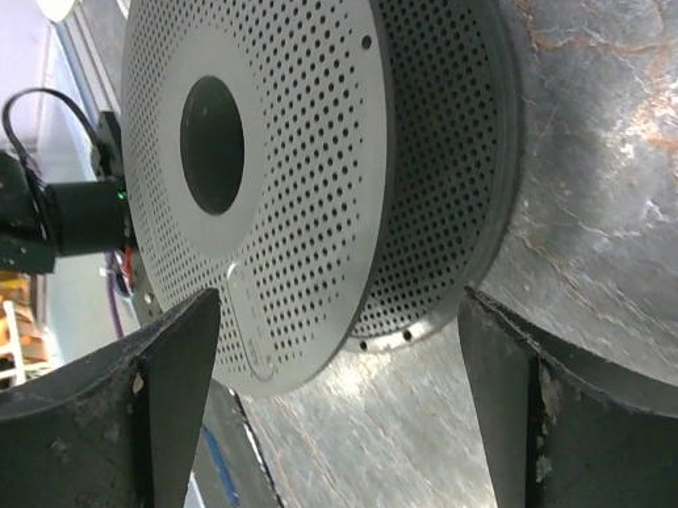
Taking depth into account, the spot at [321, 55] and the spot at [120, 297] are 0.435 m apart.
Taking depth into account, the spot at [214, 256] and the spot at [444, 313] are 0.095 m apart.
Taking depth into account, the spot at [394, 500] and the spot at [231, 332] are 0.118 m apart.
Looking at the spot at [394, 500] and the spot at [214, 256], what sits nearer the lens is the spot at [214, 256].
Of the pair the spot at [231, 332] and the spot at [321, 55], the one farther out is the spot at [231, 332].
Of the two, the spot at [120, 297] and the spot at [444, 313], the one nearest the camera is the spot at [444, 313].
